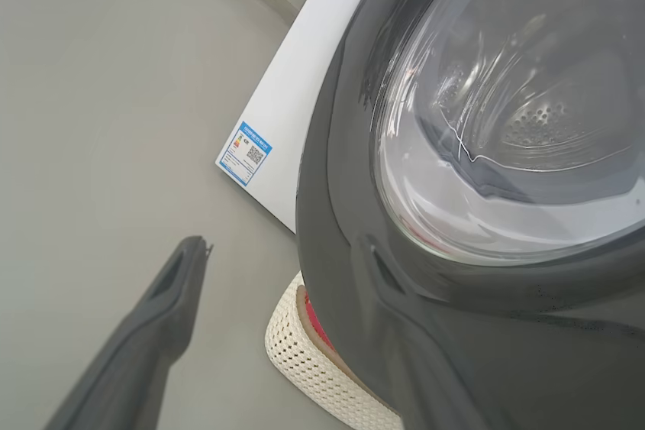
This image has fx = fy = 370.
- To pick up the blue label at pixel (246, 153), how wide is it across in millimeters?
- 64mm
